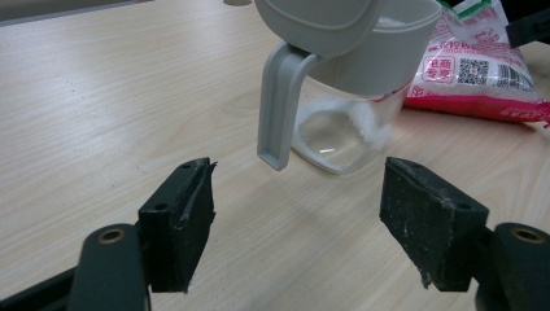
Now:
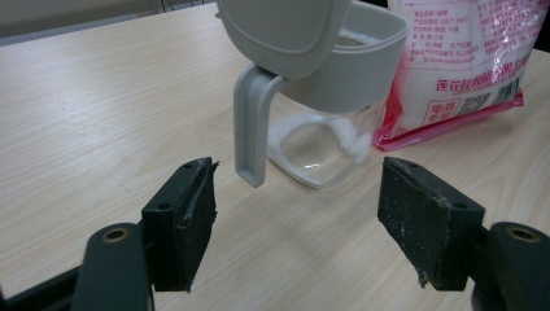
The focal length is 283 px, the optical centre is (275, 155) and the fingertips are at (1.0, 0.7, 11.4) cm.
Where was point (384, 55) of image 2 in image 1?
[417, 36]
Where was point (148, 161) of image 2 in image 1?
[163, 144]
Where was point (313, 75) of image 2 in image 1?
[348, 54]
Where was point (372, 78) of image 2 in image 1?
[404, 60]
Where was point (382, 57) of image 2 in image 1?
[415, 38]
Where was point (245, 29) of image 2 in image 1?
[279, 5]
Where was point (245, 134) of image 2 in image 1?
[273, 114]
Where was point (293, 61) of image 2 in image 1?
[331, 37]
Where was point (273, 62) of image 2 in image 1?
[307, 40]
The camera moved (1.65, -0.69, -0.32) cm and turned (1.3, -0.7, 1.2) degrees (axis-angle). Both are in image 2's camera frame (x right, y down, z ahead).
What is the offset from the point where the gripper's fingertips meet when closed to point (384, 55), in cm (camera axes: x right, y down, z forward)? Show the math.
Same point in image 1: (417, 36)
Lens distortion: small
With the camera's turn undone = (417, 36) rotated by (-1.3, 0.7, -1.2) degrees = (418, 40)
Parallax in x = 418 - 384 = 34 px
Pixels from centre = 418 - 275 = 143 px
Depth = (focal length * move right - pixels from centre * move ahead) / parallax = (283 * 1.65 - 143 * (-0.32)) / 34 = (466.95 - (-45.76)) / 34 = 512.71 / 34 = 15.1 cm
Right of the camera = (x - centre x) * depth / focal length = (384 - 275) * 15.1 / 283 = 5.8 cm
Down from the camera = (y - centre y) * depth / focal length = (55 - 155) * 15.1 / 283 = -5.3 cm
From the fingertips = (right, down, depth) - fingertips = (5.8, -5.3, 15.1) - (1.0, 0.7, 11.4) = (4.8, -6.0, 3.7) cm
Between the fingers? no
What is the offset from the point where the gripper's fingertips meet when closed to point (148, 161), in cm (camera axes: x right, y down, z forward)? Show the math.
Same point in image 1: (163, 144)
Lens distortion: small
With the camera's turn undone = (163, 144) rotated by (-1.3, 0.7, -1.2) degrees = (167, 153)
Parallax in x = 167 - 148 = 19 px
Pixels from centre = 167 - 275 = -108 px
Depth = (focal length * move right - pixels from centre * move ahead) / parallax = (283 * 1.65 - (-108) * (-0.32)) / 19 = (466.95 - 34.56) / 19 = 432.39 / 19 = 22.8 cm
Right of the camera = (x - centre x) * depth / focal length = (148 - 275) * 22.8 / 283 = -10.2 cm
Down from the camera = (y - centre y) * depth / focal length = (161 - 155) * 22.8 / 283 = 0.5 cm
From the fingertips = (right, down, depth) - fingertips = (-10.2, 0.5, 22.8) - (1.0, 0.7, 11.4) = (-11.2, -0.2, 11.4) cm
Between the fingers? no
